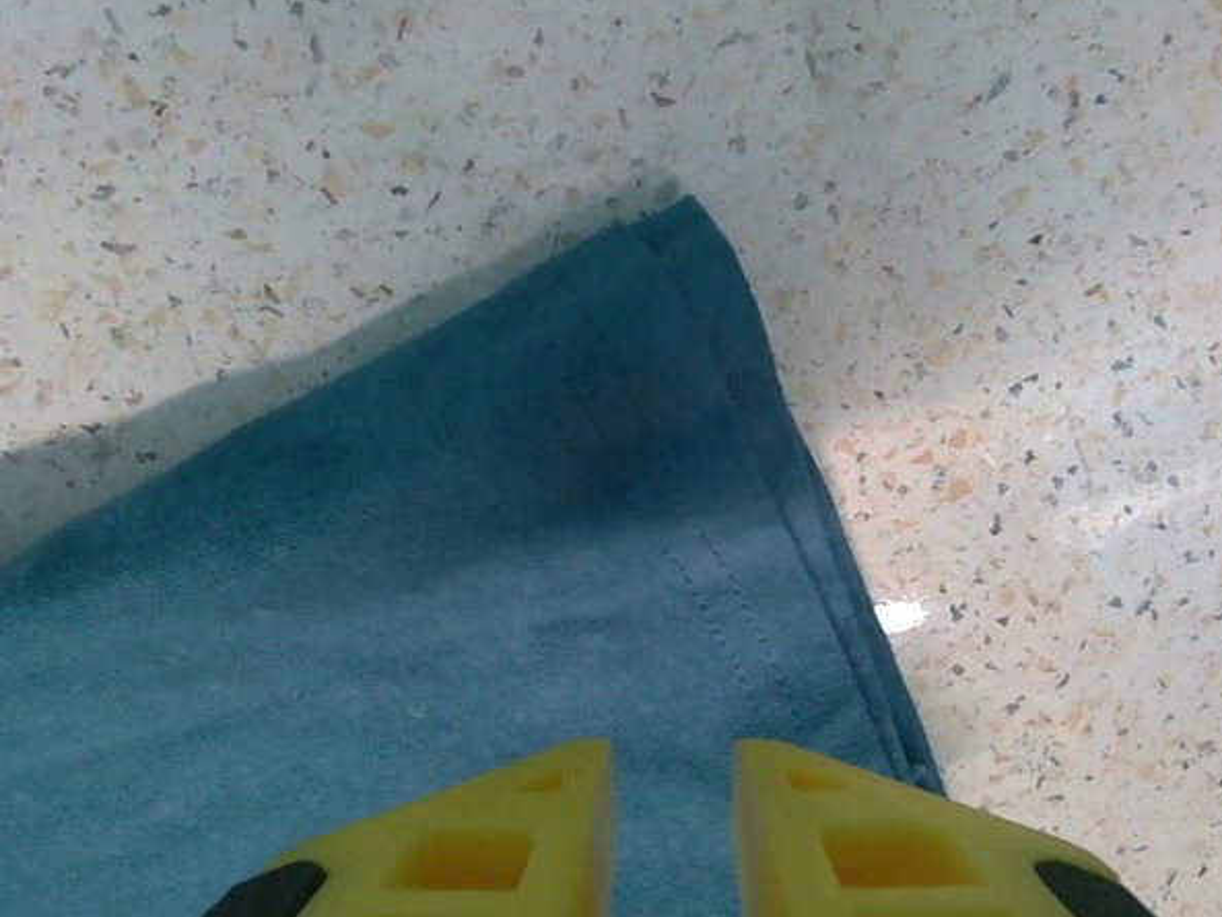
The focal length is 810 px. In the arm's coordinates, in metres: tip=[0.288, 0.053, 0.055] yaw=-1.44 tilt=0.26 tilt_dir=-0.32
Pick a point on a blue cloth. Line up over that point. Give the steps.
Blue cloth: at (547, 528)
Where the gripper would land: (644, 634)
Error right in the image ~ -0.015 m
Error up in the image ~ 0.019 m
Image right, in the arm's axes = (cos(yaw), sin(yaw)) = (cos(-1.44), sin(-1.44)) = (0.130, -0.991)
Image up, in the arm's axes = (-sin(yaw), cos(yaw)) = (0.991, 0.130)
Move = error right * image right + error up * image up = -0.015 * (0.130, -0.991) + 0.019 * (0.991, 0.130) = (0.017, 0.017) m
New position = tip + move = (0.288, 0.053) + (0.017, 0.017) = (0.305, 0.070) m
Length of the move = sqrt(0.017**2 + 0.017**2) = 0.024 m
Lined up to begin with (within 0.02 m)? 0.024 >= 0.02, so no
